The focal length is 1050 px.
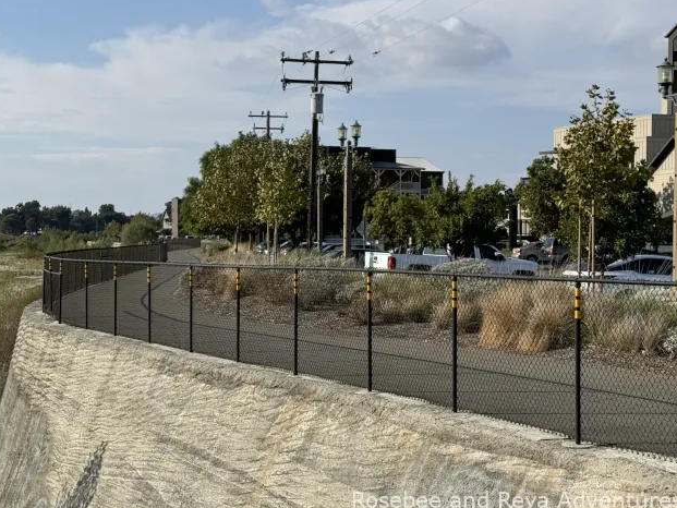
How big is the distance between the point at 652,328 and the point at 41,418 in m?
10.9

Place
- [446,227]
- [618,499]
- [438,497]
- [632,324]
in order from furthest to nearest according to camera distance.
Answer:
[446,227], [632,324], [438,497], [618,499]

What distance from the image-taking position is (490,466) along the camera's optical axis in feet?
27.9

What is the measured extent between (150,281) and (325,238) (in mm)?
52856

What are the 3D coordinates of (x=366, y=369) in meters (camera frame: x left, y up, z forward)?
(-0.32, -1.32, 11.99)

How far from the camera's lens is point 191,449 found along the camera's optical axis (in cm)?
1282

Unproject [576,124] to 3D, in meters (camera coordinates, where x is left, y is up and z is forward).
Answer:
(-5.53, 3.01, 24.38)

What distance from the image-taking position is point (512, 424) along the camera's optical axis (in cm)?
912

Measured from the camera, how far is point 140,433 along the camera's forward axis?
46.6 ft

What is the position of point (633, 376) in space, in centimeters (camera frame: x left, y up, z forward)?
(-289, -120, 1023)

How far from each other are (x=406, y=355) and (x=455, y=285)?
1.87 meters

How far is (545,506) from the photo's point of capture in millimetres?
7784

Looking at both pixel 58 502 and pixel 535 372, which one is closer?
pixel 535 372

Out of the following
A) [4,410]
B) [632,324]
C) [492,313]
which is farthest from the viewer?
[4,410]

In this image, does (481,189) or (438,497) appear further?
(481,189)

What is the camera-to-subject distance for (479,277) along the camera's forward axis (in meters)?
9.89

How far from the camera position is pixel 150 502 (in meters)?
13.2

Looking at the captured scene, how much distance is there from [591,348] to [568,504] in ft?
10.8

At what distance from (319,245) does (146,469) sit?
29.0 metres

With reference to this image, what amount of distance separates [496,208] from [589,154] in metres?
18.2

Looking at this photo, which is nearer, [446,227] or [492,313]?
[492,313]

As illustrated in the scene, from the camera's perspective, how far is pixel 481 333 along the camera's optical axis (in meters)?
12.4

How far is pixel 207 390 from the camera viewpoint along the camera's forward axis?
43.2 ft
